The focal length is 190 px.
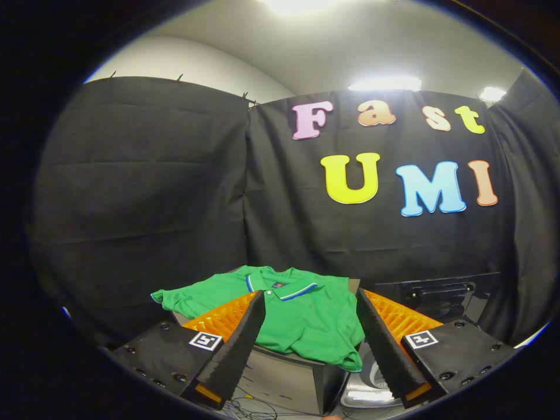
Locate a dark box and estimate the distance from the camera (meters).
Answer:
[437,291], 0.276 meters

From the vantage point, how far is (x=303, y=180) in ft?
3.488

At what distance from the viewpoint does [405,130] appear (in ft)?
2.698

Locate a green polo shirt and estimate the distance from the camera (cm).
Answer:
(291,315), 27.7 cm

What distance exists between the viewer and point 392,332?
0.064 m

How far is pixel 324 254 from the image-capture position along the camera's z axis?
99.3 cm

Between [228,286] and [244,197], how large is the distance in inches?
30.06

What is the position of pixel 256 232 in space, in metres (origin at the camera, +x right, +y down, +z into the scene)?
(-0.137, 0.144, 1.076)

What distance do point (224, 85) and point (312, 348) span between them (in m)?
1.806

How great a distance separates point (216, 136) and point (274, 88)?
1.533 meters

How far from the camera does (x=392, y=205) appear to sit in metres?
0.851

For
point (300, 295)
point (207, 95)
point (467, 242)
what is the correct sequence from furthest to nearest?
point (207, 95) > point (467, 242) > point (300, 295)

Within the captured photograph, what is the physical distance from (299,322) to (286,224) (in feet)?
2.697

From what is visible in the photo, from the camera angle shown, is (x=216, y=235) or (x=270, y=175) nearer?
(x=216, y=235)

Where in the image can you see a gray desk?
[291,379]

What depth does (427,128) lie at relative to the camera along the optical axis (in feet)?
2.471

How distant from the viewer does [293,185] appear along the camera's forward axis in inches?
42.15

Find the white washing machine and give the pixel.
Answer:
(370, 391)

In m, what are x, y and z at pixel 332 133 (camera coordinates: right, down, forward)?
(0.296, -0.529, 1.031)

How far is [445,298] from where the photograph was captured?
262mm
